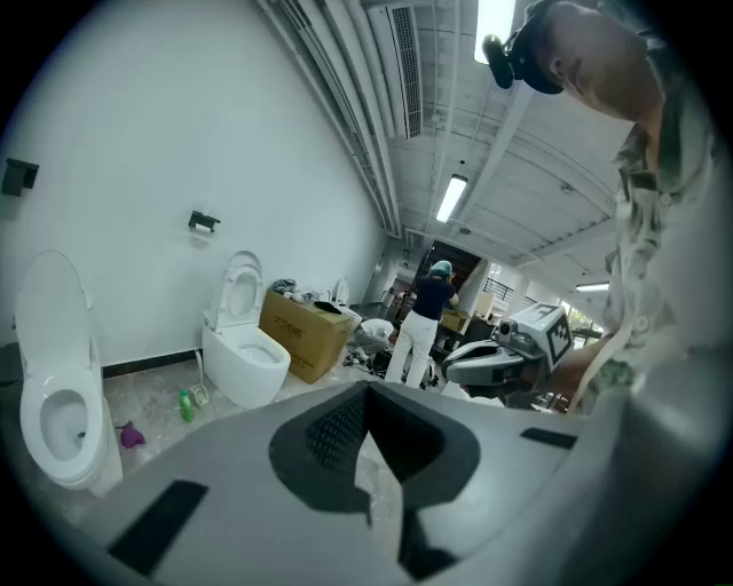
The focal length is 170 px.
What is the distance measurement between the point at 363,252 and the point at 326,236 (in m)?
1.79

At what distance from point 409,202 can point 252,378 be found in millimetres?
4087

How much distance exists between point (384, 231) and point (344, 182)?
3066 mm

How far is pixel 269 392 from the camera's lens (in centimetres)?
98.9

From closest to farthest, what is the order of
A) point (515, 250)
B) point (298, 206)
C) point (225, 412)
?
point (225, 412)
point (298, 206)
point (515, 250)

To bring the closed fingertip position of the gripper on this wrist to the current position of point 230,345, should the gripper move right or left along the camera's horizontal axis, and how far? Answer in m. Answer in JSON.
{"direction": "left", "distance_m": 0.892}

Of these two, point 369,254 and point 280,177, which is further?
point 369,254

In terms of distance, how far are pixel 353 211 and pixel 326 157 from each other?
48.43 inches

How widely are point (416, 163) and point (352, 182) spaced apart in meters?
1.07

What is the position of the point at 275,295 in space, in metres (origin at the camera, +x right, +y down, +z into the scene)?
(-0.974, 0.012, 1.680)

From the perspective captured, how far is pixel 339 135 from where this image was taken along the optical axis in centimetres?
168.4

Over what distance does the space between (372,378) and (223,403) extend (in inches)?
68.41

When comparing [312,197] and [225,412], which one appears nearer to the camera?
[225,412]

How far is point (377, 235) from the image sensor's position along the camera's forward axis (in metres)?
4.70

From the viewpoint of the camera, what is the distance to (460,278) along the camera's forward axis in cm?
515.1

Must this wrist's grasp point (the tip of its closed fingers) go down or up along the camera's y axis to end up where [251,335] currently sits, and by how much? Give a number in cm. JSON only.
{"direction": "down", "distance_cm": 26.4}

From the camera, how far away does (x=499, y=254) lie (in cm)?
376.0

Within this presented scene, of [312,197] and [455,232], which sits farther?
[455,232]

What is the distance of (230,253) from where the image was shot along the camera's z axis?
1142 mm

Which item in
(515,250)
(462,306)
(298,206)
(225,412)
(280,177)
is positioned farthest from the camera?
(462,306)

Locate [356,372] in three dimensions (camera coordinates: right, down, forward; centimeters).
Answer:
(-15.6, 104.8, 219.2)

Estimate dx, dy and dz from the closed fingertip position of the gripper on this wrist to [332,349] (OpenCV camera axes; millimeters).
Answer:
(-383, 526, 1634)

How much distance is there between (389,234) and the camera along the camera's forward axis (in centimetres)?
512.2

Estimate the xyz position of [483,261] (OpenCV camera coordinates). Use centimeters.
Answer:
(323.1, -93.2, 425.7)

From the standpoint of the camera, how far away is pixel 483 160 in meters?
1.64

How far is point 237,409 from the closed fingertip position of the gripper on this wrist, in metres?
1.47

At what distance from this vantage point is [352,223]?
3034 mm
